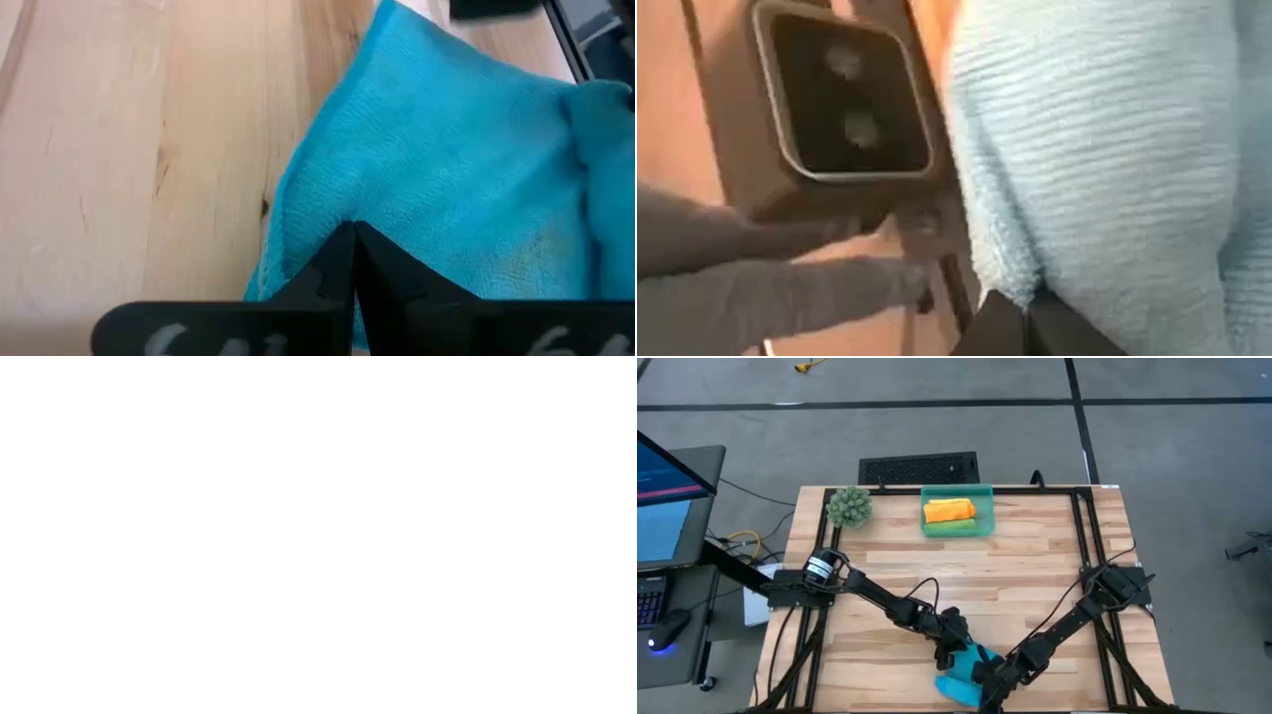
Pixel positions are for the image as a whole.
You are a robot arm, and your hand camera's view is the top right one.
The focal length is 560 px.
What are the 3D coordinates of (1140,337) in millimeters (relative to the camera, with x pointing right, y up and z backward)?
(29, -25, -86)

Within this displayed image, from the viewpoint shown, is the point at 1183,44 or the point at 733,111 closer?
the point at 1183,44

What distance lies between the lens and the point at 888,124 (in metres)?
0.130

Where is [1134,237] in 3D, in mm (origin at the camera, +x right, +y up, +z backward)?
(27, -9, -82)

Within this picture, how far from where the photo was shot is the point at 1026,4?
0.281ft

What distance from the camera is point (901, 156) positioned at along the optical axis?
0.424 ft

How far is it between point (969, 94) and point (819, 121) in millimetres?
40

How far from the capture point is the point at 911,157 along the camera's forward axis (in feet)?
0.431

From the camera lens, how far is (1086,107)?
8.3 centimetres

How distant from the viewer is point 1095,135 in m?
0.082

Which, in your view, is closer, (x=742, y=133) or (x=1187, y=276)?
(x=1187, y=276)

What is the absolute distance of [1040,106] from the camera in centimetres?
8.6

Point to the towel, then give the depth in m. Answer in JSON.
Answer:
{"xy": [1009, 268], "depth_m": 0.092}

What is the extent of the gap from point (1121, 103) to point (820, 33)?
0.073 metres

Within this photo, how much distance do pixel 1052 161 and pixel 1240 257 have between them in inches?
1.41

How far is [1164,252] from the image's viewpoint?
0.081 m

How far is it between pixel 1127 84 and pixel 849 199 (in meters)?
0.062
